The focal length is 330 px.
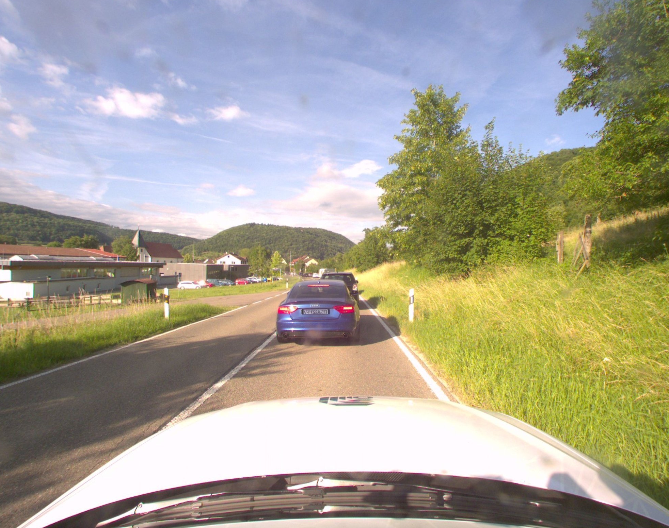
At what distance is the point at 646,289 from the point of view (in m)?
5.87

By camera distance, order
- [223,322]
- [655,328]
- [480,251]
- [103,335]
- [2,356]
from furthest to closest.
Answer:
1. [480,251]
2. [223,322]
3. [103,335]
4. [2,356]
5. [655,328]

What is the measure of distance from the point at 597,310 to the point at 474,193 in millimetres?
11455

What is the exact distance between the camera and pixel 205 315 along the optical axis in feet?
39.2

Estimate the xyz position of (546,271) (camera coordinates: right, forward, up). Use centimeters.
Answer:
(671, 1028, -22)

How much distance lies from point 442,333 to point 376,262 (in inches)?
1992

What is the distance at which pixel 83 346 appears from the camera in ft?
22.1

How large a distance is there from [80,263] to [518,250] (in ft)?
198

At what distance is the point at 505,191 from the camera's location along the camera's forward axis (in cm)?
1546

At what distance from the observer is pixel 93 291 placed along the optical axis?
53320mm

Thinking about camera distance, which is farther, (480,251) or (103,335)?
(480,251)

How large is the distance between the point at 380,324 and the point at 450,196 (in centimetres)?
982

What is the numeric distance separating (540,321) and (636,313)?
1.35 meters

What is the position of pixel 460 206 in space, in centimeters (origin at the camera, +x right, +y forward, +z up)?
(631, 1638, 283)

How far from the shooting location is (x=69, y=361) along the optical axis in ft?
19.3

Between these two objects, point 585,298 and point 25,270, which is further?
point 25,270

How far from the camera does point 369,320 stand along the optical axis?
34.6 feet

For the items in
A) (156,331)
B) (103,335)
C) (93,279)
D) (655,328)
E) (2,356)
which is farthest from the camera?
(93,279)

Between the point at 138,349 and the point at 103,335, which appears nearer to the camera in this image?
the point at 138,349

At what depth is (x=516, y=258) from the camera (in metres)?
14.4

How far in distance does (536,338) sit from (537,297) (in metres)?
1.60

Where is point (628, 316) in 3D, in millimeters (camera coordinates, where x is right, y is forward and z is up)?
(4616, 5058, -808)

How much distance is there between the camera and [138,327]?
8518 mm
